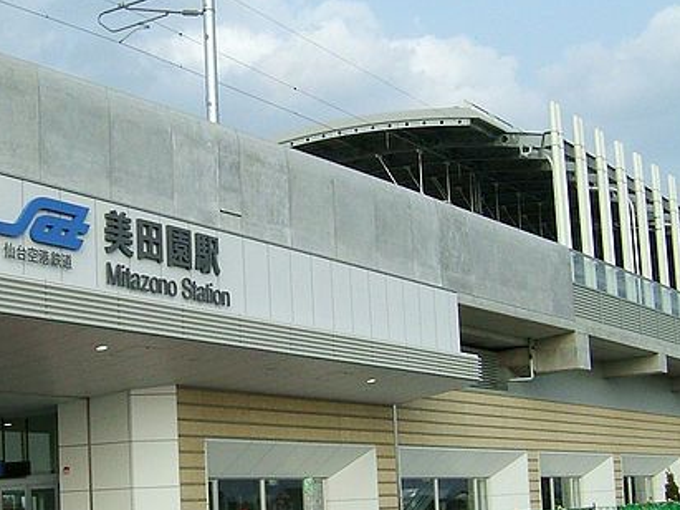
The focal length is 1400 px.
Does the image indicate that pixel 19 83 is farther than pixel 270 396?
No

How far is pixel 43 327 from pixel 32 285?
0.92m

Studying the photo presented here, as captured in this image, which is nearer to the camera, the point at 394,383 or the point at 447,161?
the point at 394,383

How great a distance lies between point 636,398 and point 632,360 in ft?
10.6

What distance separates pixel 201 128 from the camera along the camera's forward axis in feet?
84.9

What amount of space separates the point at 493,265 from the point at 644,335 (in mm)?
11012

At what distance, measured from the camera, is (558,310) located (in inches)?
1546

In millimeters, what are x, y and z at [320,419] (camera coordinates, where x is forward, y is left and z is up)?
(30538, 436, -3604)

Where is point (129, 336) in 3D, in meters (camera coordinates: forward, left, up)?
(21.19, 3.21, -1.25)

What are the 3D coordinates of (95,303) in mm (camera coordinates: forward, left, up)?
(20098, 3545, -706)

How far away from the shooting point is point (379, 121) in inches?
1639

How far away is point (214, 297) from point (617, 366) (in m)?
25.8

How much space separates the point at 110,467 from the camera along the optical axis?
2606 cm

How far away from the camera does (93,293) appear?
65.9 ft

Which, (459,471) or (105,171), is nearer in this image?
(105,171)

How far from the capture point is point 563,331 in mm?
39817

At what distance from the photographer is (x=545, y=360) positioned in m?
40.6

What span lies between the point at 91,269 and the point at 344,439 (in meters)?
12.0

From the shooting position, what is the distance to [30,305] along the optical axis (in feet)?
62.1

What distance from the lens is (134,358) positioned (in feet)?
75.4

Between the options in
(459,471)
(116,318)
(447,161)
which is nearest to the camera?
(116,318)

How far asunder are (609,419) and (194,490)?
925 inches

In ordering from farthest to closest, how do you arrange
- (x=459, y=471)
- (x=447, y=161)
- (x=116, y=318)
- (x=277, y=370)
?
(x=447, y=161), (x=459, y=471), (x=277, y=370), (x=116, y=318)
